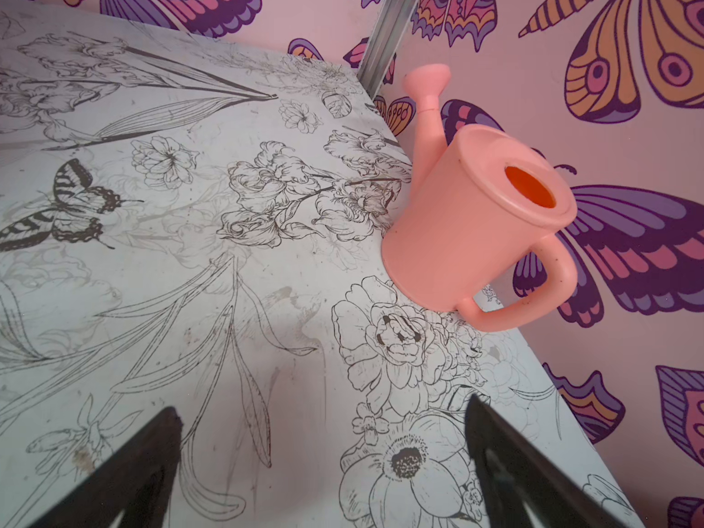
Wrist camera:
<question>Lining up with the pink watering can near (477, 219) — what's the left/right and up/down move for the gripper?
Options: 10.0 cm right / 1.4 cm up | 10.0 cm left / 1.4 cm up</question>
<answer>10.0 cm right / 1.4 cm up</answer>
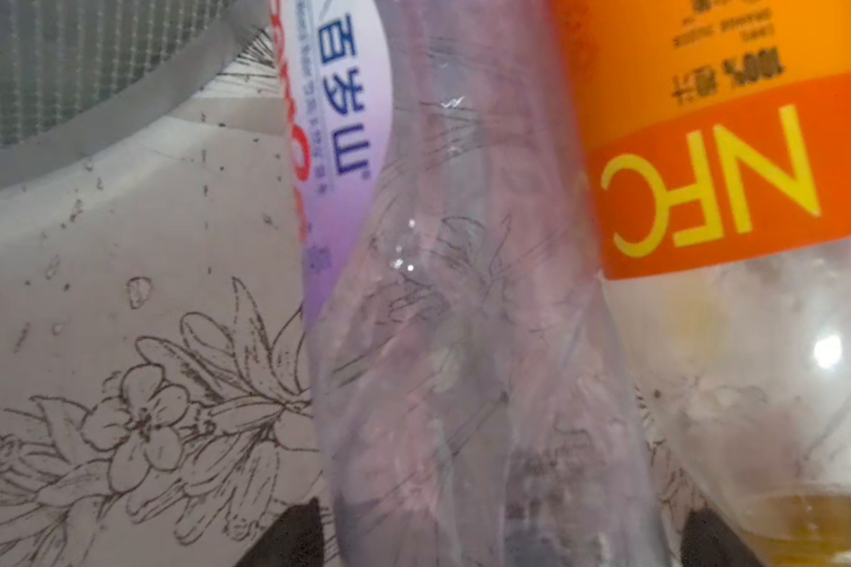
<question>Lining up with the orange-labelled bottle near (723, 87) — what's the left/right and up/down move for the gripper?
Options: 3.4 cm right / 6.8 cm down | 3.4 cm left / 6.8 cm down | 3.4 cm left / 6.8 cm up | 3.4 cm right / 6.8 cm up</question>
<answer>3.4 cm right / 6.8 cm up</answer>
